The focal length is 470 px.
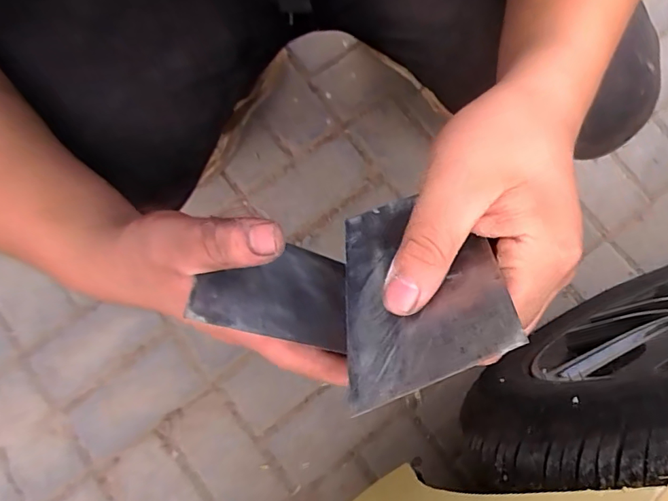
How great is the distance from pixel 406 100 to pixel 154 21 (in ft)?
1.489

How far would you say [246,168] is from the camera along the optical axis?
79.2 centimetres

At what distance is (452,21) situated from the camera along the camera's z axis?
411 millimetres

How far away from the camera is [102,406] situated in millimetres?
750

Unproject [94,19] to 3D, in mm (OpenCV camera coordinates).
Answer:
(-182, -180, 396)

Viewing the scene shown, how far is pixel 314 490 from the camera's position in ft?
2.333

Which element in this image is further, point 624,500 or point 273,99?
point 273,99

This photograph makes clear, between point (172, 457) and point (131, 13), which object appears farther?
point (172, 457)

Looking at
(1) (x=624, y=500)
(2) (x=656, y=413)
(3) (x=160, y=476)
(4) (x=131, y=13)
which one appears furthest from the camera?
(3) (x=160, y=476)

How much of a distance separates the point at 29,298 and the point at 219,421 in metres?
0.349

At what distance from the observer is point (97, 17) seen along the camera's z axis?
39.7 cm

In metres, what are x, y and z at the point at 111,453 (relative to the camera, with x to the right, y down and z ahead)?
(-0.317, 0.295, 0.744)

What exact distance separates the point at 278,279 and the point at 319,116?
1.895 feet

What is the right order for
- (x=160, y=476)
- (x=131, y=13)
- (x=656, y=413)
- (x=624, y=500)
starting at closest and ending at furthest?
(x=624, y=500) < (x=656, y=413) < (x=131, y=13) < (x=160, y=476)

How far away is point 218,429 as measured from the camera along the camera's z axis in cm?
73.5

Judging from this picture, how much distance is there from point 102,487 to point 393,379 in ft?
2.370

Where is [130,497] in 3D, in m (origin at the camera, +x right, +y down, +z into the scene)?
(-0.290, 0.359, 0.743)

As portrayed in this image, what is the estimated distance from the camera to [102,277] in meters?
0.272

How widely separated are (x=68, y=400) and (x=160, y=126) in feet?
1.753

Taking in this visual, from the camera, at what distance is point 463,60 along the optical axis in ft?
1.354

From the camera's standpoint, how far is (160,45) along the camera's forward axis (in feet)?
1.391

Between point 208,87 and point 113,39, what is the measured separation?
79mm

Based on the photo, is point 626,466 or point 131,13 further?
point 131,13
